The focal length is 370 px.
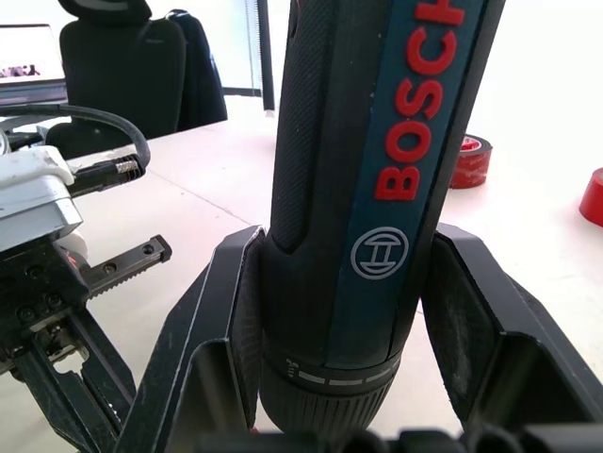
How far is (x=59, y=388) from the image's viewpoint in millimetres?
128

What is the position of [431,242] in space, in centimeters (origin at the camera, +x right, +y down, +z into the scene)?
(2.8, 0.4, 8.0)

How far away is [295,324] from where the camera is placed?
80 millimetres

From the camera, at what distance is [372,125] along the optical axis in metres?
0.06

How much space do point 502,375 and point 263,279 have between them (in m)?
0.05

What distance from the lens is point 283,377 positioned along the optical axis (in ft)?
0.29

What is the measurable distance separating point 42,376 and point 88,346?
0.053ft

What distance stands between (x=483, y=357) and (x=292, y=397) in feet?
0.16

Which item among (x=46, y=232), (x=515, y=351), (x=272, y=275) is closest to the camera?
(x=515, y=351)

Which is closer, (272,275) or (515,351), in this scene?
(515,351)

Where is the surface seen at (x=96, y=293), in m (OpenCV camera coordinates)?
(-0.090, 0.031, 0.164)

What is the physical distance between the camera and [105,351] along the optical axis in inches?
5.64

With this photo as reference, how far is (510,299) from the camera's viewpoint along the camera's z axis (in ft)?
0.20

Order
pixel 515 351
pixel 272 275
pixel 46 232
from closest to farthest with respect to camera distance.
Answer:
pixel 515 351 < pixel 272 275 < pixel 46 232

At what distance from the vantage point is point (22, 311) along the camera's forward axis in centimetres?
13.4

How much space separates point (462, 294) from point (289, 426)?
0.191ft

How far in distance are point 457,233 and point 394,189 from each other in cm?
2.3

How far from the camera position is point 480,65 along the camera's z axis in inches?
2.44

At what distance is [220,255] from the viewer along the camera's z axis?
75 millimetres

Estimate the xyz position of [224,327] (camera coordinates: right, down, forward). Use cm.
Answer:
(-1.2, 1.7, 6.1)

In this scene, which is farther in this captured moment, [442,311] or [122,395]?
[122,395]

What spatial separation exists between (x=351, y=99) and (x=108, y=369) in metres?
0.13
